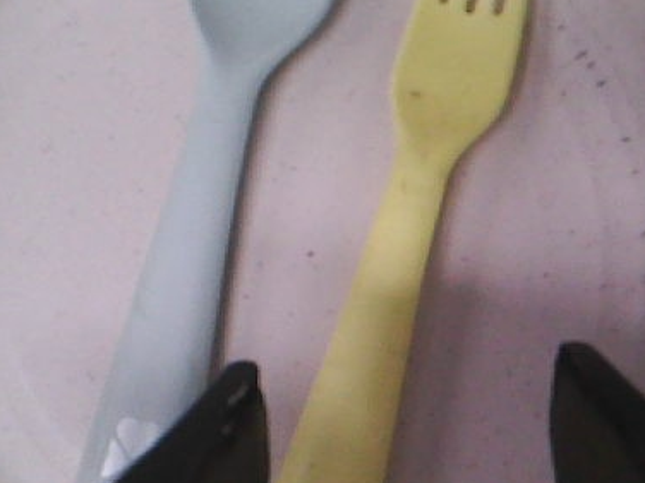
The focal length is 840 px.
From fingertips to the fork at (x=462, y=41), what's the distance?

88 mm

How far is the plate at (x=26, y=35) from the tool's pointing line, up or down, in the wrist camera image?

38 mm up

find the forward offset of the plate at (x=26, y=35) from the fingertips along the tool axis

80 mm

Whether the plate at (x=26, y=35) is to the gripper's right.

no

